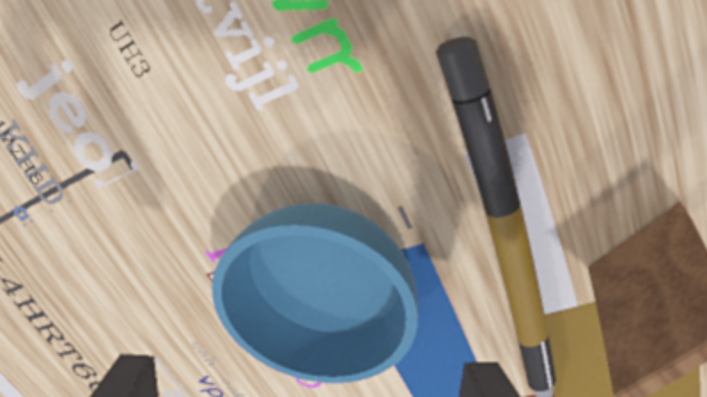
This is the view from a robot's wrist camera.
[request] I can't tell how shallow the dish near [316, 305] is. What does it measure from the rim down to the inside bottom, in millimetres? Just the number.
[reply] 16
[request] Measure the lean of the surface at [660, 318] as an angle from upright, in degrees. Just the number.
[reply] 0
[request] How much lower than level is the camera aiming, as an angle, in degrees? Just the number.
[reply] 57
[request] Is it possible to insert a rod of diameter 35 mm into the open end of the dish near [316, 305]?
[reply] yes
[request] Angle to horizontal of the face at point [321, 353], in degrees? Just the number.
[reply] 78
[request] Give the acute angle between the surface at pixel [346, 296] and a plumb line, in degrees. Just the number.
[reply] 90
